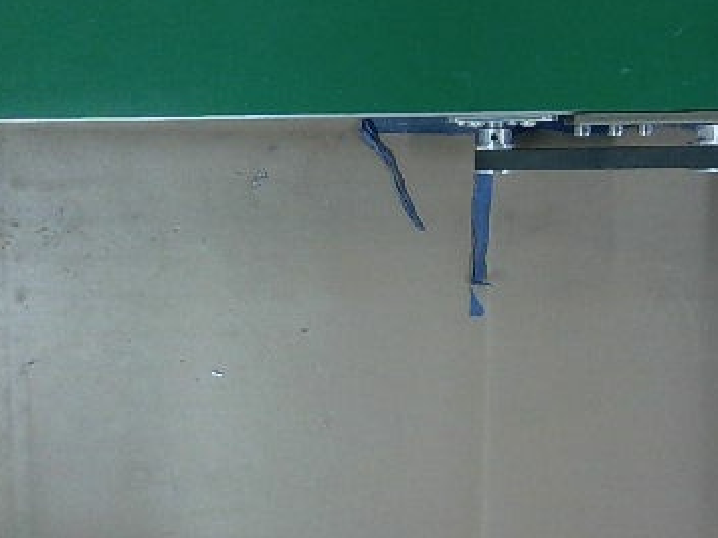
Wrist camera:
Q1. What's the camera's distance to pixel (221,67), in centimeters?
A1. The distance between the lens and pixel (221,67) is 42.1 centimeters.

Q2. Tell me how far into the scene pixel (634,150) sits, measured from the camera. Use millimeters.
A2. Pixel (634,150) is at a depth of 422 millimeters.

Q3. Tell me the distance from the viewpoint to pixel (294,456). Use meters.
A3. From the viewpoint of this photo, pixel (294,456) is 0.518 meters away.

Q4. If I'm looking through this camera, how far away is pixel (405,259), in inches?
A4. The distance from the camera to pixel (405,259) is 19.7 inches.

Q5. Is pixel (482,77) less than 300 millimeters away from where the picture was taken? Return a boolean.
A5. False

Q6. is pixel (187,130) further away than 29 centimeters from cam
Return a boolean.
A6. True

